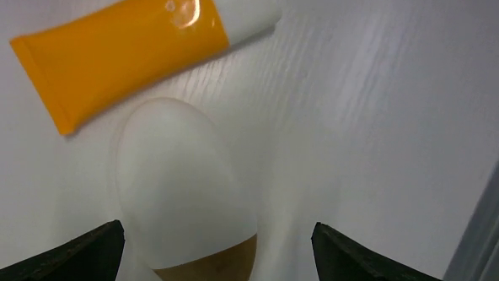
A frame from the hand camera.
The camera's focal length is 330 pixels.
How far to the left or right of where the gripper is pointing is the orange tube located at [89, 62]?

2.3 in left

In the direction the gripper is pointing, how far off is the orange tube located at [89, 62]?

2.3 in

